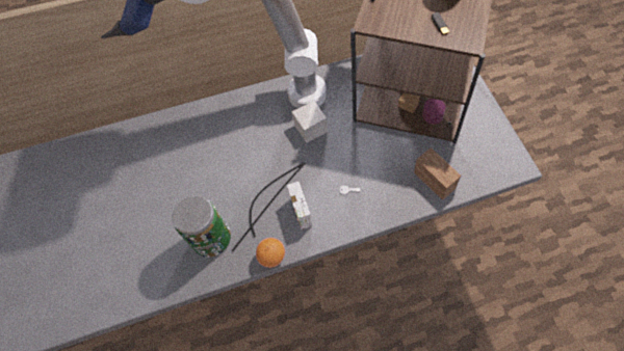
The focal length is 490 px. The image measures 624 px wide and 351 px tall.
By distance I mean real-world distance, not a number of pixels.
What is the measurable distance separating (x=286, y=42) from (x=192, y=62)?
484mm

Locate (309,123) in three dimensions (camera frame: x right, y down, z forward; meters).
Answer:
(-0.005, -0.126, 1.159)

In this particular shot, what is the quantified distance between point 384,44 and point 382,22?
17.9 cm

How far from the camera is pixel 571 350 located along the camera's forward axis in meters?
1.631

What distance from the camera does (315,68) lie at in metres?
1.111

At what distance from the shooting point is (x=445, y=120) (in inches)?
46.77

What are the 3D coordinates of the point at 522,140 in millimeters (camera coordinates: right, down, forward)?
(908, -149, 2014)

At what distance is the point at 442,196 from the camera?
3.582 ft

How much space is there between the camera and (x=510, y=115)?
2076 millimetres

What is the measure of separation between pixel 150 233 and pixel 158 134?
0.260 meters

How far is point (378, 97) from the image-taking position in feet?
4.064

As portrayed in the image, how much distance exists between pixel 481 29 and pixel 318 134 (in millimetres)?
466

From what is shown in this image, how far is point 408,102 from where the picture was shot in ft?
3.903

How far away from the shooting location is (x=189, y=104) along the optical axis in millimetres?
1290

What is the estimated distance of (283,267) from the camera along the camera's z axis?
3.532 feet

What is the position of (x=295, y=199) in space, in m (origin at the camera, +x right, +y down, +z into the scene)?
(-0.033, 0.052, 1.062)
